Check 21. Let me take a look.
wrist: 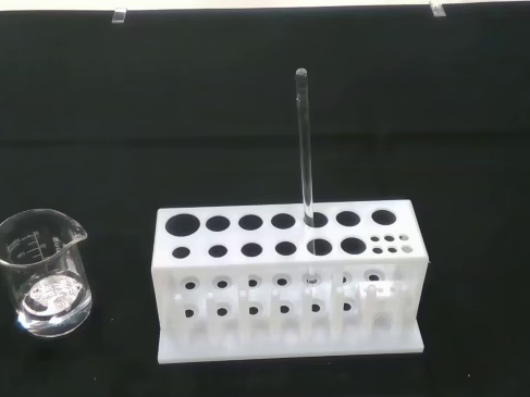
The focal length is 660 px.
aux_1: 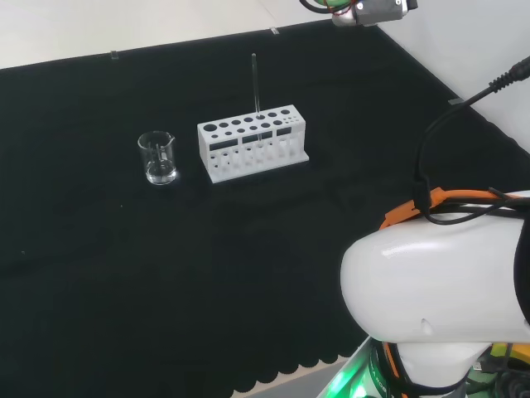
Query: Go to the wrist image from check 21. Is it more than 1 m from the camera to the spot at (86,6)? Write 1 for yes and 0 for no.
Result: 1
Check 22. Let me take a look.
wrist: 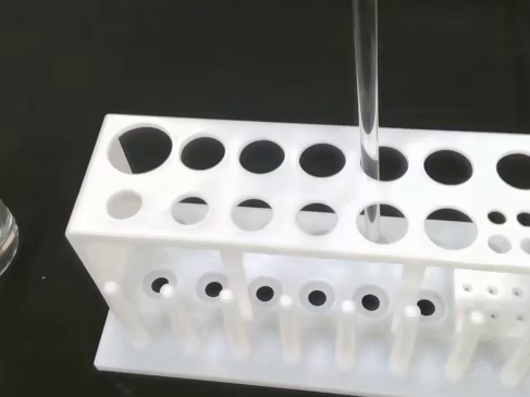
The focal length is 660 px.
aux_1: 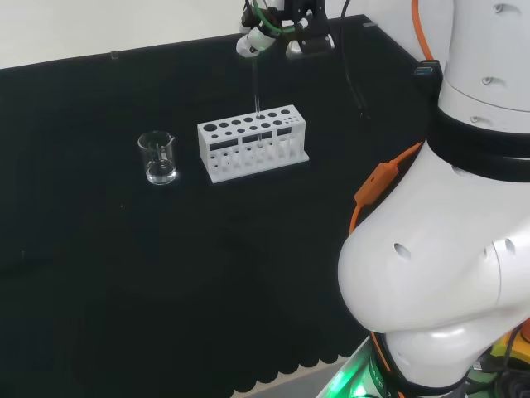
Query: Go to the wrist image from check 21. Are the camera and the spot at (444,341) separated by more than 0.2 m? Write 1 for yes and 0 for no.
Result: 1
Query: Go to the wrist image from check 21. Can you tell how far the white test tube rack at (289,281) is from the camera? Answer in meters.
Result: 0.570 m.
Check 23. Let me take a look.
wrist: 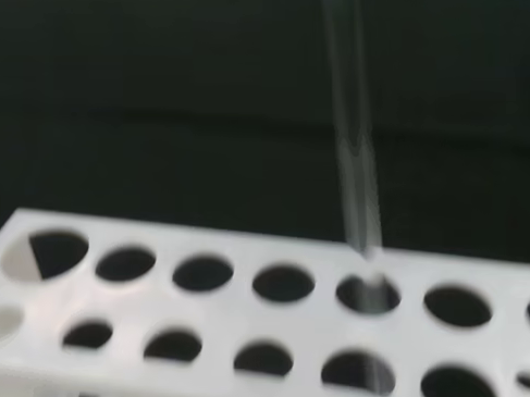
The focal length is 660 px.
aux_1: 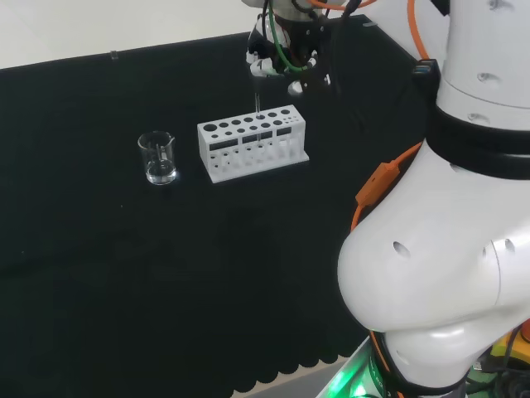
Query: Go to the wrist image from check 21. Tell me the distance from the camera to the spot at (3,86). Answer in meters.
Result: 0.893 m.
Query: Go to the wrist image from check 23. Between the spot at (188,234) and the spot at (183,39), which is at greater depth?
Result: The spot at (183,39).
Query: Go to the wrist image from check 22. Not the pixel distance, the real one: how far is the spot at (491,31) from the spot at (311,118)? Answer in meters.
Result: 0.148 m.
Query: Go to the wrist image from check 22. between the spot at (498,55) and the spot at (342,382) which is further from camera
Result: The spot at (498,55).
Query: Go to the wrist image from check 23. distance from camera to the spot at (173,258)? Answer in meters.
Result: 0.237 m.
